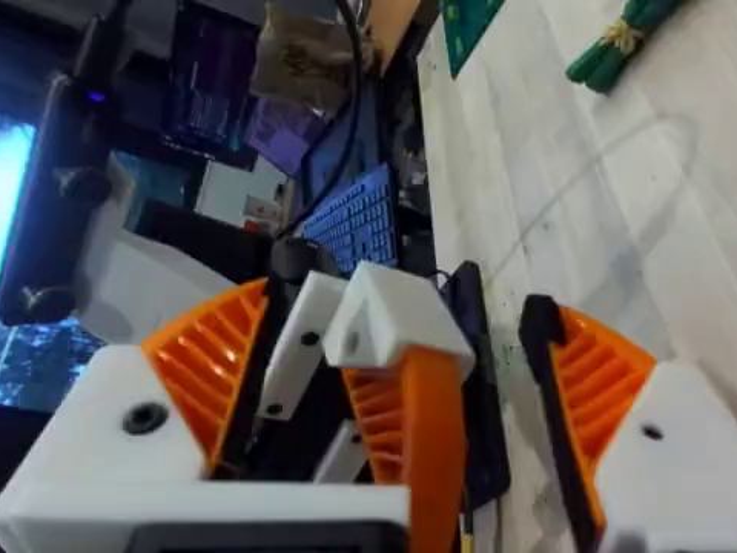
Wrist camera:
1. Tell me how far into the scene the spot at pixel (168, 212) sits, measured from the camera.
~29.4 centimetres
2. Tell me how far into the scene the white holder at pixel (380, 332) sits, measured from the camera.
~17.4 centimetres
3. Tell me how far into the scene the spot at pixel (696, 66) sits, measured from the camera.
~31.0 centimetres
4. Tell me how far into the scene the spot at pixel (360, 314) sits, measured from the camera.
~19.0 centimetres
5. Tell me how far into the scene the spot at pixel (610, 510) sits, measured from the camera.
~12.8 centimetres
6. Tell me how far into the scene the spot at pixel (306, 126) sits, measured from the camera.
~185.0 centimetres
